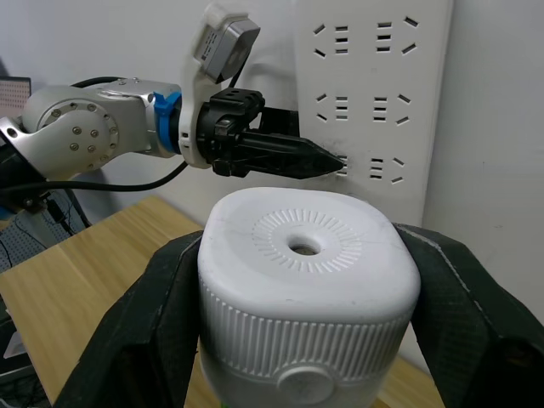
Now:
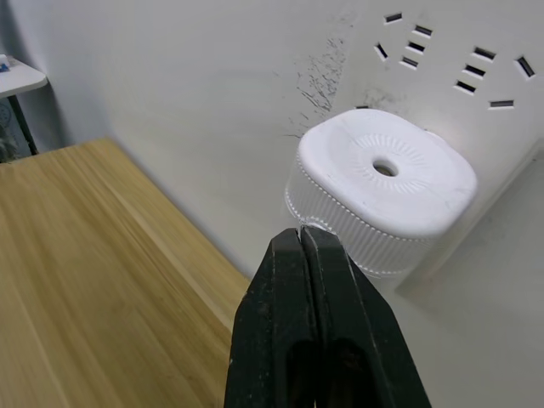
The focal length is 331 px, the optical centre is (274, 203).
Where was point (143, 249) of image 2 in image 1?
hidden
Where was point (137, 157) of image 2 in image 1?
[180, 204]
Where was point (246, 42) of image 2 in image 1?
hidden
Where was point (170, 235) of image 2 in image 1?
hidden
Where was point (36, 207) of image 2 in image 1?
[114, 255]
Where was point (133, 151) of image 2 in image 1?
[176, 200]
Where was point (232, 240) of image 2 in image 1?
hidden
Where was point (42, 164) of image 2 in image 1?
[110, 223]
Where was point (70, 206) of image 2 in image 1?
[138, 249]
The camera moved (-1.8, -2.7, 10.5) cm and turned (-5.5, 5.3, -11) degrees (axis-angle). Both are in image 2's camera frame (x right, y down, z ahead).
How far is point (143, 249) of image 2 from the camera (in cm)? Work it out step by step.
Same point in image 1: hidden, so can't triangulate
Estimated depth ≈ 37.3 cm
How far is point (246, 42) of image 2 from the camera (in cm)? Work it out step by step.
Same point in image 1: hidden, so can't triangulate
Estimated depth ≈ 22.9 cm
